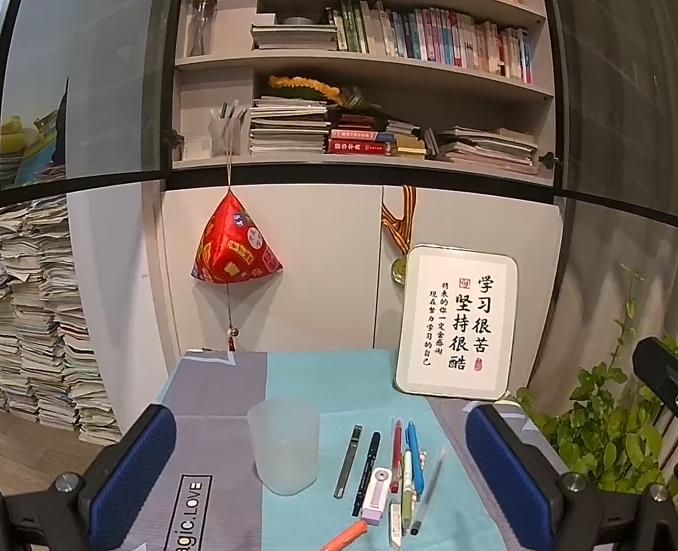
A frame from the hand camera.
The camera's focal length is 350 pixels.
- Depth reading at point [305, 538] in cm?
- 27.4 centimeters.
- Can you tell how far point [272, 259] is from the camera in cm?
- 76.6 centimeters.
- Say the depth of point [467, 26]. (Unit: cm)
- 79.5 centimeters.
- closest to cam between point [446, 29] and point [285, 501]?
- Point [285, 501].
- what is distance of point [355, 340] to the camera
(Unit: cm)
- 88.1 centimeters.
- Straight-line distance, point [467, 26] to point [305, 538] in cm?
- 122.0 centimeters.
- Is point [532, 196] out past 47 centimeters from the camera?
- Yes.
